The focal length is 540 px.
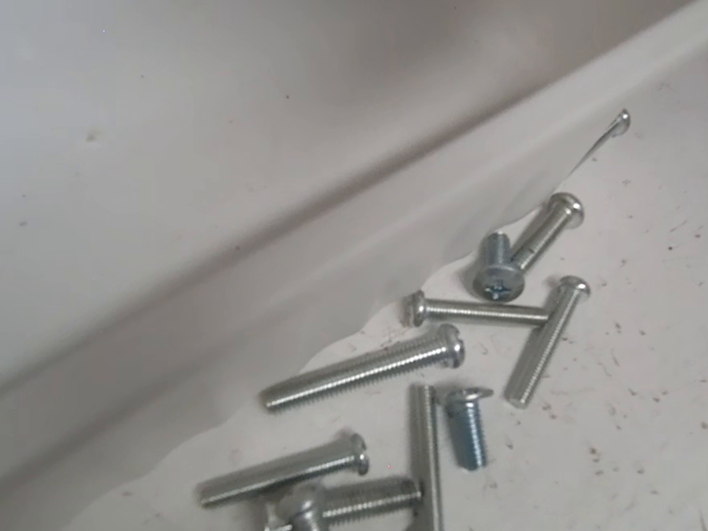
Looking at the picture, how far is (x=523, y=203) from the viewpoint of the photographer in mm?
136

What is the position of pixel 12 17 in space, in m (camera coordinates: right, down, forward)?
(-0.086, -0.057, 0.152)

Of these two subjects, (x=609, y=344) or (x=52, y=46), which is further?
(x=52, y=46)

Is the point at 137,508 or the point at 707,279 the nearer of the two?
the point at 137,508

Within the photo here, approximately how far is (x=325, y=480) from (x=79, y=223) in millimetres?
77

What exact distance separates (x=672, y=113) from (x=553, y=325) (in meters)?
0.083

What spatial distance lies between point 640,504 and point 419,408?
0.173ft

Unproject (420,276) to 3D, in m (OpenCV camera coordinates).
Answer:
(0.015, 0.003, 0.123)

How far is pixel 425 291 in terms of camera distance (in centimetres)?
12.8

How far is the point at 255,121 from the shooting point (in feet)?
0.473

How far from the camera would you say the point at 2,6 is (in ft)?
0.502

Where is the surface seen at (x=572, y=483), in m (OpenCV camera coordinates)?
(0.048, 0.045, 0.110)

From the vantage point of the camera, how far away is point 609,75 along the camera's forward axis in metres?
0.073

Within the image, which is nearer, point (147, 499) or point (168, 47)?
point (147, 499)

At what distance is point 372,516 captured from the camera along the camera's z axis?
0.104 meters

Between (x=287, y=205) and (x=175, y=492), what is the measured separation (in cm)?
6.6

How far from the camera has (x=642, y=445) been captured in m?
0.115

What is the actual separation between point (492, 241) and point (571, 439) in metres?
0.048

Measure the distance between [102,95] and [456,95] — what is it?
91 millimetres

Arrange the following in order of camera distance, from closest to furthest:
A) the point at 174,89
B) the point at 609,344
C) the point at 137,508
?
the point at 137,508 < the point at 609,344 < the point at 174,89

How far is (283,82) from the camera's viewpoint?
0.151m

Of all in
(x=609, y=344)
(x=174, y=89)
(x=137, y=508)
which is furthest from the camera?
(x=174, y=89)

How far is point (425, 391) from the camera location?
115 millimetres
